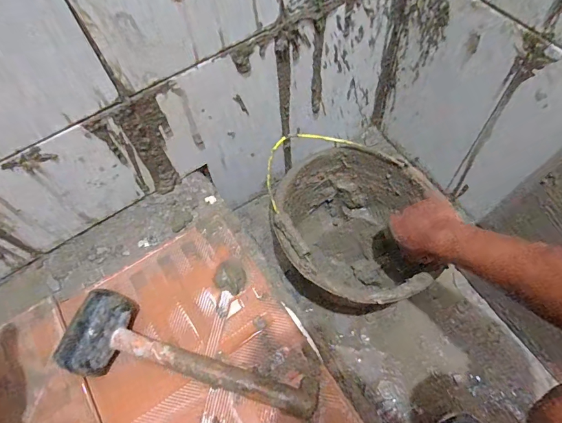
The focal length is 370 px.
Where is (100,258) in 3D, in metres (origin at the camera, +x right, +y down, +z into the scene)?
(-0.287, 0.074, 0.585)

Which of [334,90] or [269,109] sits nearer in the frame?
[269,109]

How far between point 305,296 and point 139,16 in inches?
20.98

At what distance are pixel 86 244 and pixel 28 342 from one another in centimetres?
16.5

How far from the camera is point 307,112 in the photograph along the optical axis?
0.725 metres

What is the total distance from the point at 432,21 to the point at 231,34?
0.349 metres

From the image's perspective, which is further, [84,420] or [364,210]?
[364,210]

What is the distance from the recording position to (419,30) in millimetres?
645

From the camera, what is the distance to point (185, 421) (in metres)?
0.424

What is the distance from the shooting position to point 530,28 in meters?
0.489

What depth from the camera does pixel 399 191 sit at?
672 millimetres

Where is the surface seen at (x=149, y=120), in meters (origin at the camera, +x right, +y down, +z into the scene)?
(-0.184, -0.128, 0.518)

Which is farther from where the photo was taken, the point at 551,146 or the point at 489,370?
the point at 489,370

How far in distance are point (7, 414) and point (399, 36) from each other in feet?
2.712

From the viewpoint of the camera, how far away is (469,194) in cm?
74.8

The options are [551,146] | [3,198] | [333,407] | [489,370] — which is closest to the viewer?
[333,407]

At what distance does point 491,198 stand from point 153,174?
1.995ft

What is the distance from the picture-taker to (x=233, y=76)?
55.2 centimetres

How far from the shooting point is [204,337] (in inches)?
18.32

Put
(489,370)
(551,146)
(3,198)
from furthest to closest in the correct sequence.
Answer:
(489,370)
(551,146)
(3,198)

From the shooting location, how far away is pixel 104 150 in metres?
0.512

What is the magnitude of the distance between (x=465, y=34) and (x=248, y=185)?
0.454 meters

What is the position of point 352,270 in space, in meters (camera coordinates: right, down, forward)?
(0.134, 0.111, 0.693)
